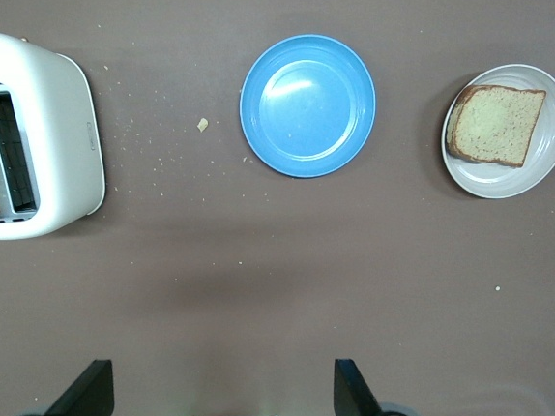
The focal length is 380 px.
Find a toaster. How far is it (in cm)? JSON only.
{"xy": [27, 93], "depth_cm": 39.2}
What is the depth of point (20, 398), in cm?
66.2
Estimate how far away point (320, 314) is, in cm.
64.9
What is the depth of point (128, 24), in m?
0.524
